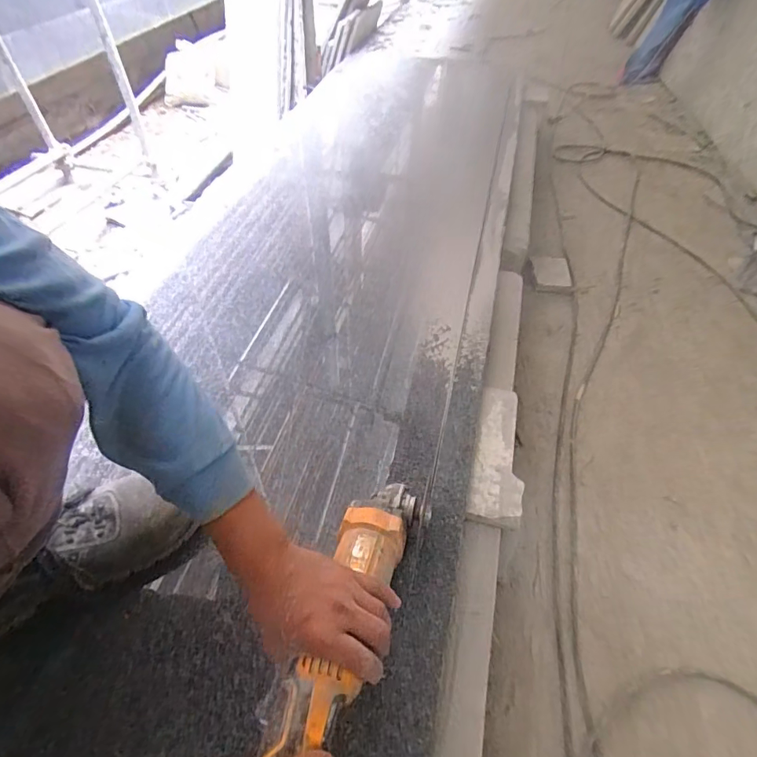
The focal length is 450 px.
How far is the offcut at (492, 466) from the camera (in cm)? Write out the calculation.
Edge pixels: (510, 390), (492, 525)
Physical size ≈ 20.9 cm
Size in the image = sqrt((510 - 492)^2 + (525 - 390)^2) = 136 px
Depth = focal length * physical size / size in the image = 450 * 20.9 / 136 = 69.2 cm
